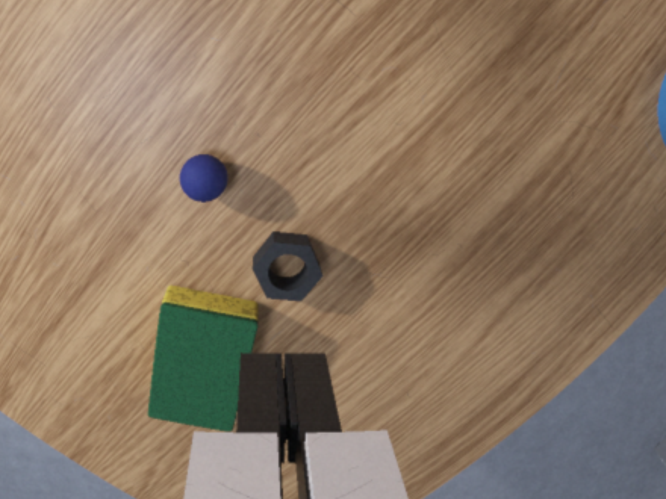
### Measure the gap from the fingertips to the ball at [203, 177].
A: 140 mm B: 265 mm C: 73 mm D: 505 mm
A

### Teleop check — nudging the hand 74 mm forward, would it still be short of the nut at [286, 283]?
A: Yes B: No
A

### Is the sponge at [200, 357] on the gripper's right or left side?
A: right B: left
B

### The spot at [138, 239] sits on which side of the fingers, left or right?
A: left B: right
A

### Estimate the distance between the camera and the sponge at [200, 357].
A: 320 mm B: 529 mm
A

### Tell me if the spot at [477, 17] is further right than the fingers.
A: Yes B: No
A

